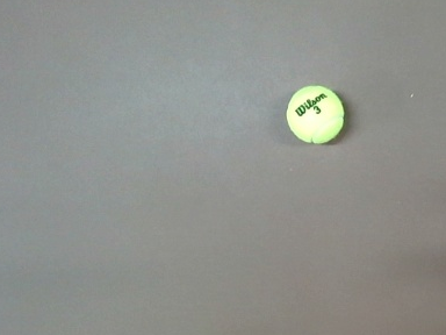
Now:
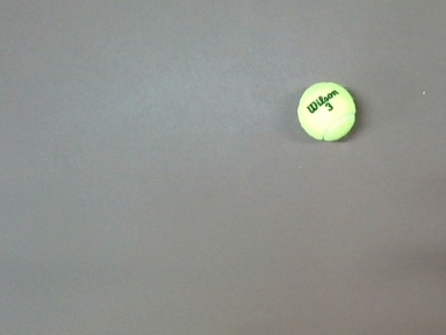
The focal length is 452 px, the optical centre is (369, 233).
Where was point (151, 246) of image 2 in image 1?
[144, 249]
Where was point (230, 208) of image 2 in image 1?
[222, 211]
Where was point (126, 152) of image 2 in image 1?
[118, 157]
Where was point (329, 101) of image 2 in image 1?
[317, 104]
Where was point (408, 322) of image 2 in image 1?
[399, 323]
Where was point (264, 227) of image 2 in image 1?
[255, 229]
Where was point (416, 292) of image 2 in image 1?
[407, 293]
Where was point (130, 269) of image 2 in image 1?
[124, 272]
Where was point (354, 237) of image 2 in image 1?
[345, 239]
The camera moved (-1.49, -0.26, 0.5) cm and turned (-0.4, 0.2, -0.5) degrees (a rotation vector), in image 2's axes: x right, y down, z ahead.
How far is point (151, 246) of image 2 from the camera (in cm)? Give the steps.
Match in image 1: (144, 249)
Lens distortion: small
With the camera's turn undone = (144, 249) rotated by (0.4, -0.2, 0.5) degrees = (142, 244)
Disparity in x = 142 - 151 = -9 px, too small to triangulate
Estimated depth ≈ 61.2 cm
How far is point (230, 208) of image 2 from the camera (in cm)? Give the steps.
Match in image 1: (222, 211)
Lens distortion: small
With the camera's turn undone = (222, 211) rotated by (0.4, -0.2, 0.5) degrees = (220, 207)
Disparity in x = 220 - 230 = -10 px
Pixels from centre = 220 - 369 = -149 px
Depth = (focal length × move right - pixels from centre × move ahead) / disparity = (452 × (-1.49) - (-149) × 0.5) / (-10) = (-673.48 - (-74.5)) / (-10) = -598.98 / (-10) = 59.9 cm
